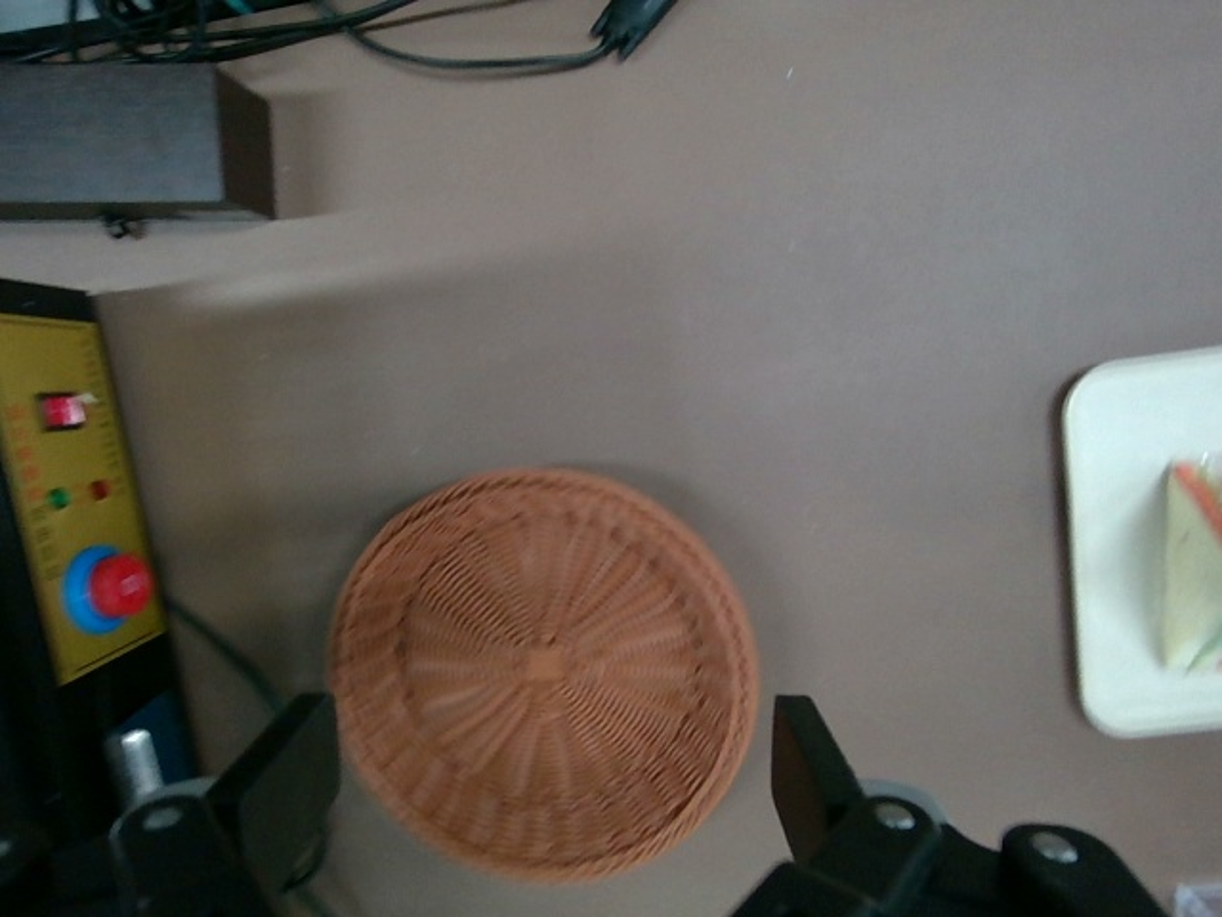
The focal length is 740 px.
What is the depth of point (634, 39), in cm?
48.6
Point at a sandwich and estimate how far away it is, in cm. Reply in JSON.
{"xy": [1192, 593], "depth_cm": 51.4}
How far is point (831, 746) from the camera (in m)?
0.127
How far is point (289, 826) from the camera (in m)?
0.127
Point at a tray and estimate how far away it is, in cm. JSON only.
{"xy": [1117, 556], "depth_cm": 51.7}
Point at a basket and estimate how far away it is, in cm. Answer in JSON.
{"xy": [545, 650], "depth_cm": 53.4}
